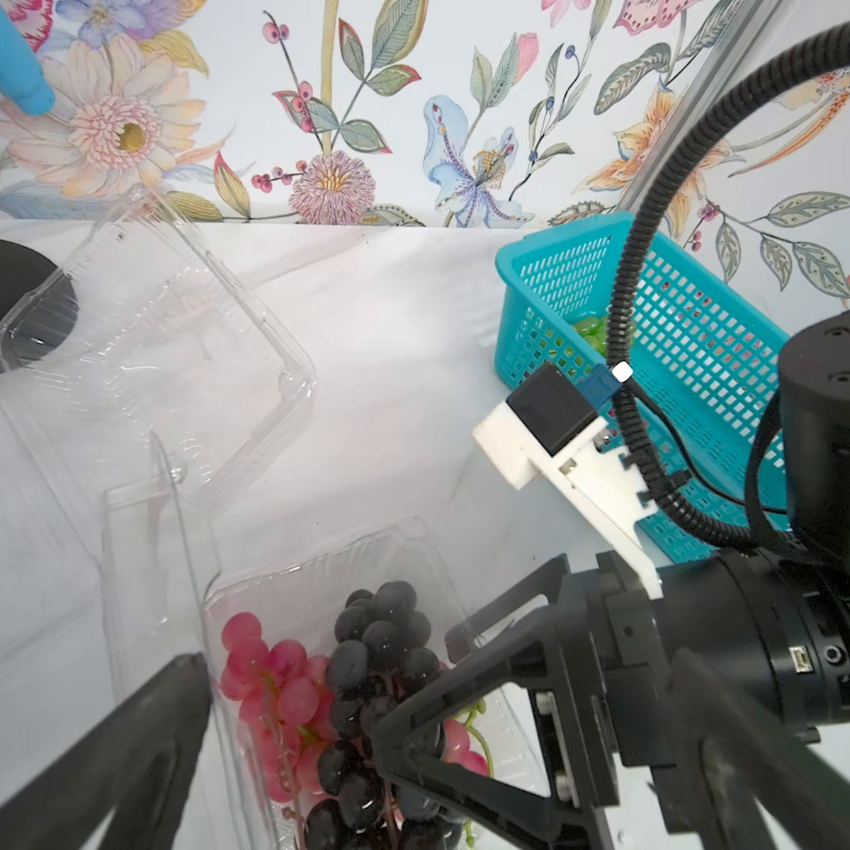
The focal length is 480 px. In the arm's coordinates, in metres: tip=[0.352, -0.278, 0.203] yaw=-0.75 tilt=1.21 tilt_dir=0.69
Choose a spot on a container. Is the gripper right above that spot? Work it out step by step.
Container: pixel (316, 586)
Where the gripper would land: (309, 788)
Gap right in the picture ≈ -0.012 m
Gap up in the picture ≈ 0.092 m
Picture right, in the arm's axes = (cos(yaw), sin(yaw)) = (cos(-0.75), sin(-0.75)) = (0.732, -0.682)
Picture up, in the arm's axes = (-sin(yaw), cos(yaw)) = (0.682, 0.732)
Move = gap right × picture right + gap up × picture up = -0.012 × (0.732, -0.682) + 0.092 × (0.682, 0.732) = (0.054, 0.076) m
Goal = tip + move = (0.352, -0.278) + (0.054, 0.076) = (0.406, -0.202) m
Length of the move = √(0.054² + 0.076²) = 0.093 m
Lined up (within 0.02 m)? 0.093 ≥ 0.02, so no
